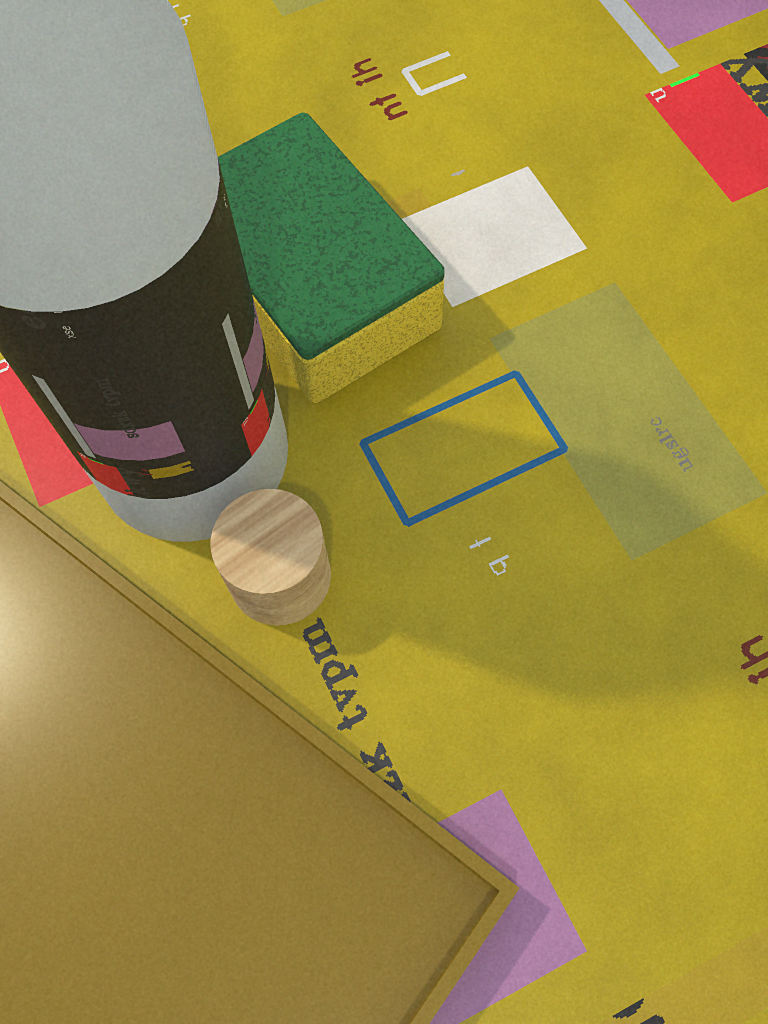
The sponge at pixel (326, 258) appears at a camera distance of 0.37 m.
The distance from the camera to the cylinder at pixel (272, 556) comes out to 0.33 m.
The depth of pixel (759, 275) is 0.41 m.
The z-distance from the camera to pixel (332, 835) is 0.33 m.
